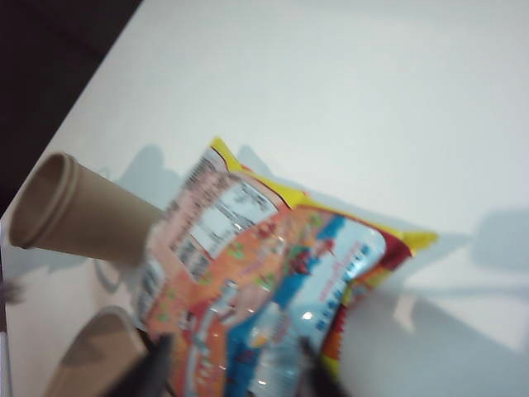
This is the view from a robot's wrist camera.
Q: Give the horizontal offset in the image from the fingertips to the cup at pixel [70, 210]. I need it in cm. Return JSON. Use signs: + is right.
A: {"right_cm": -12.8}
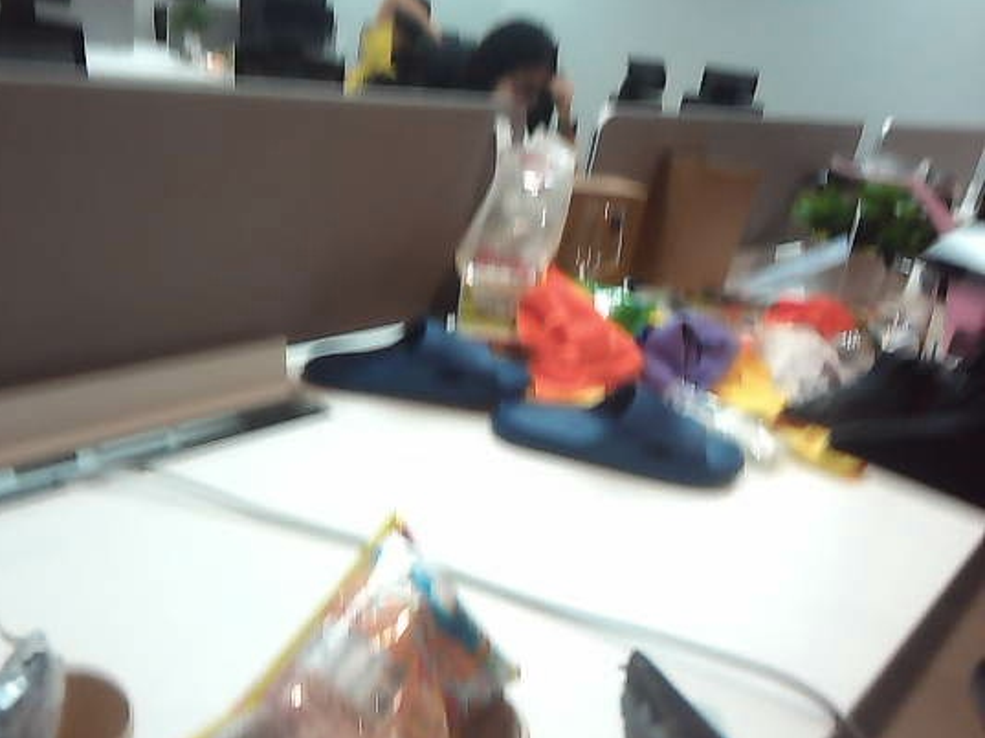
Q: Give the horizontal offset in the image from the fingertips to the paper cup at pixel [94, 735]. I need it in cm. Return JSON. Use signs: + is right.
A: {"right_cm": -15.6}
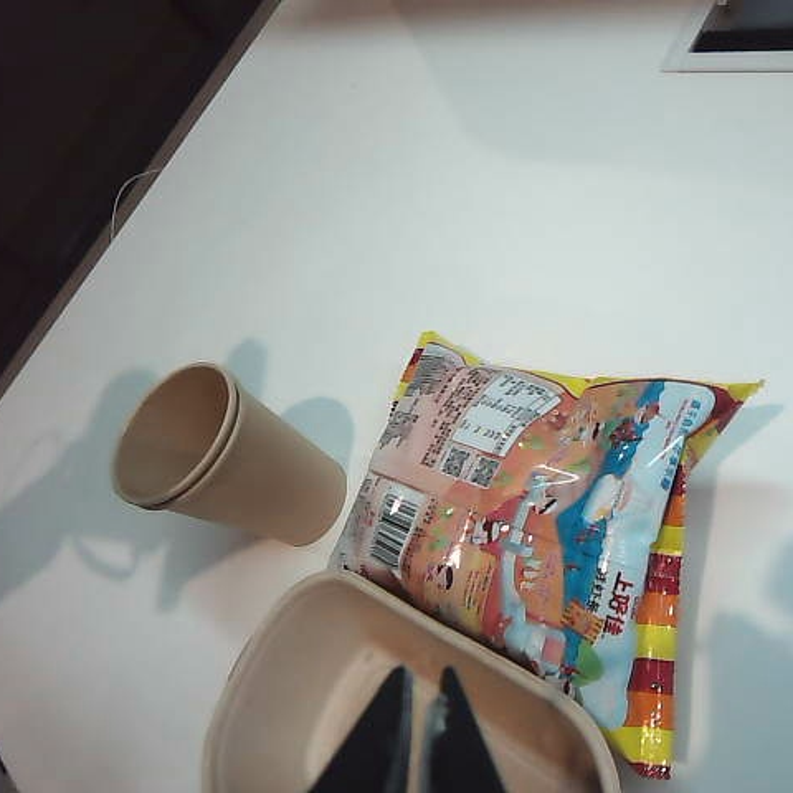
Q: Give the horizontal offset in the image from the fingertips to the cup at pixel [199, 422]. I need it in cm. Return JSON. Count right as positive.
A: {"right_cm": -14.9}
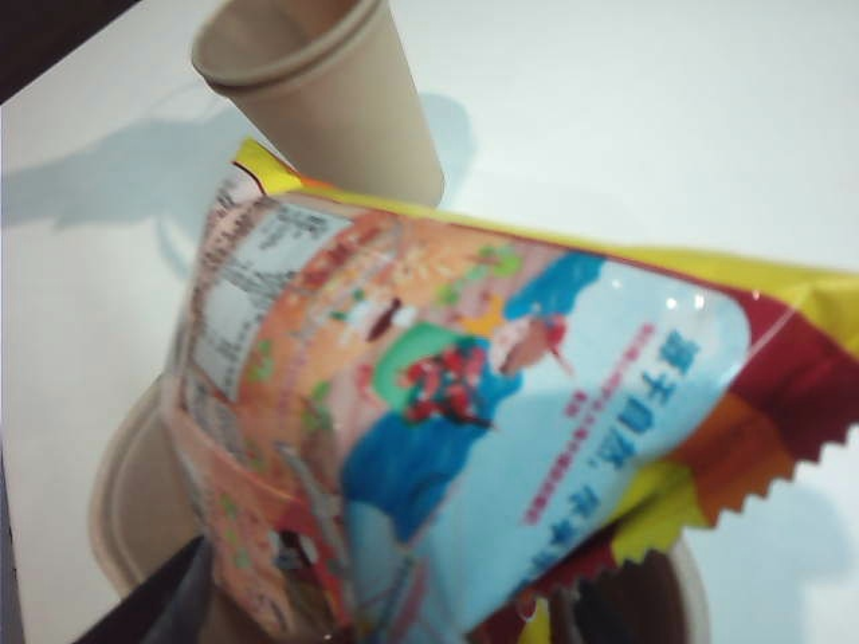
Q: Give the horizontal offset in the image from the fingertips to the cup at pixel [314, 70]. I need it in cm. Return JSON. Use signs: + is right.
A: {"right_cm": -3.5}
